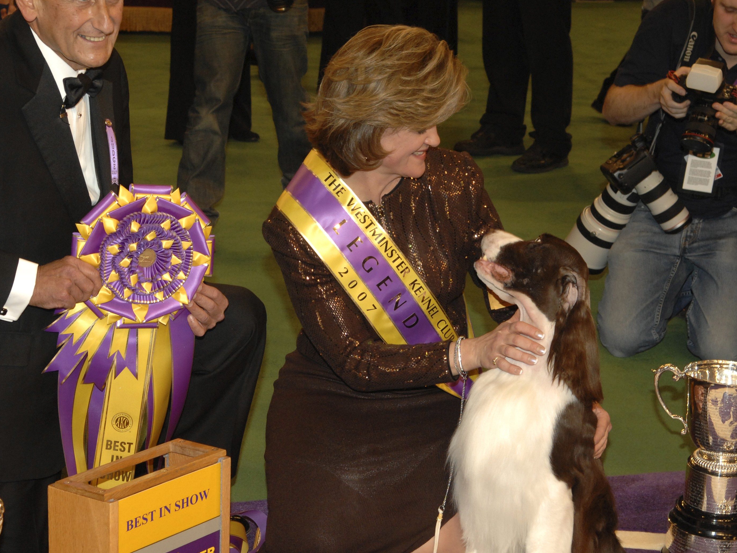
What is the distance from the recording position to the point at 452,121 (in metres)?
8.19

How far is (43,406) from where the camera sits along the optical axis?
262 centimetres

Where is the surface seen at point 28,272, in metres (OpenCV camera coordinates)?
(-0.79, -0.01, 2.45)

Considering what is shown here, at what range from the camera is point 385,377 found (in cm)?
263

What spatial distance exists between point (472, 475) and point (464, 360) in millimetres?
271

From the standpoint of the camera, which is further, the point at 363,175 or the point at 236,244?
the point at 236,244

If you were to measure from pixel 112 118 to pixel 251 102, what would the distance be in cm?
575

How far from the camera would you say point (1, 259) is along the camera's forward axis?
7.98 ft

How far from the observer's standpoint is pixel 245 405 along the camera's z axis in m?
3.03

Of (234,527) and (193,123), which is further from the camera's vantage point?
(193,123)

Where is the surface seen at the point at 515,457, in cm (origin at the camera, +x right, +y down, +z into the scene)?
(34, 42, 243)

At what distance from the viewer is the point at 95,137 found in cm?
277

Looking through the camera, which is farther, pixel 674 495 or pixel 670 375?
pixel 670 375

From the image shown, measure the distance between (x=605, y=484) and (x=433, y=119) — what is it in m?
0.97

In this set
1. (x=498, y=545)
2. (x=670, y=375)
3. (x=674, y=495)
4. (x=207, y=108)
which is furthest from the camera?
(x=207, y=108)

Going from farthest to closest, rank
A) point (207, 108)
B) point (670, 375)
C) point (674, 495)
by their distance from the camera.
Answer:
point (207, 108) → point (670, 375) → point (674, 495)

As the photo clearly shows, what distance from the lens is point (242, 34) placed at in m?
5.30

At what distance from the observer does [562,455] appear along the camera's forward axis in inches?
95.0

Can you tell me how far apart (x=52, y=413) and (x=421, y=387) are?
948 millimetres

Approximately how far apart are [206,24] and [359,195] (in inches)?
108

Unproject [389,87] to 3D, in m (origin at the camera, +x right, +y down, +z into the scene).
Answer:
(0.05, -0.46, 2.57)

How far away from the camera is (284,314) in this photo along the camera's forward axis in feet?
14.6

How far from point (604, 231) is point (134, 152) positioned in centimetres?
358
